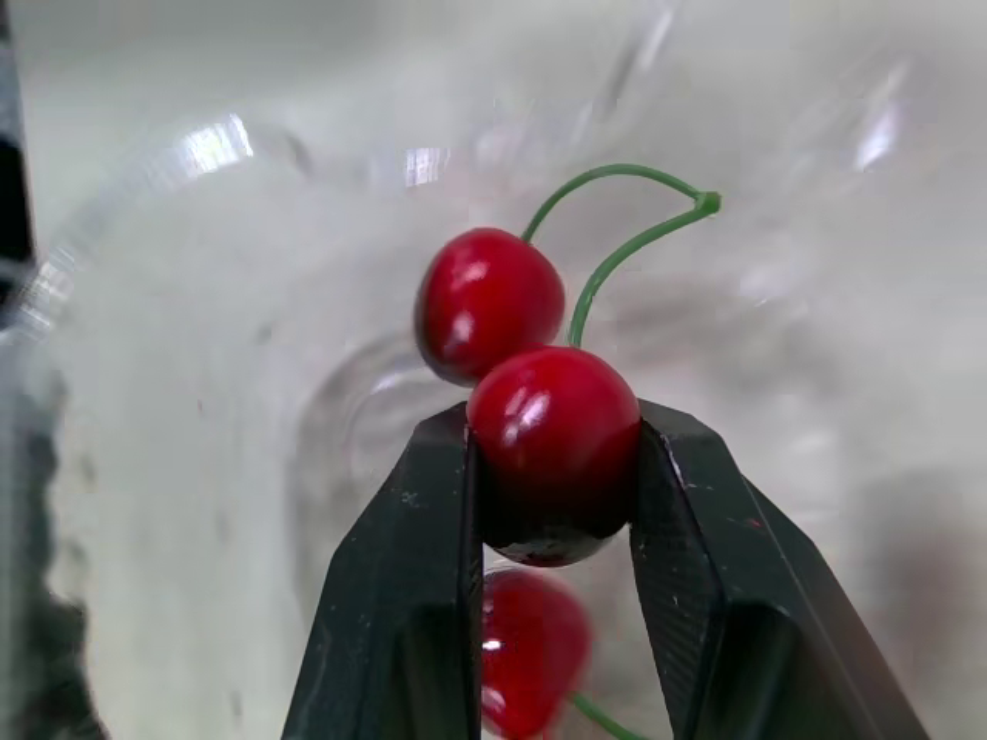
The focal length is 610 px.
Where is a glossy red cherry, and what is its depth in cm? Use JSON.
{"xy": [491, 293], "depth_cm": 10.6}
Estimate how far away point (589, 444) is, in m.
0.078
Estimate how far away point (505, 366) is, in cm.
8.5
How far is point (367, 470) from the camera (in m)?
0.153
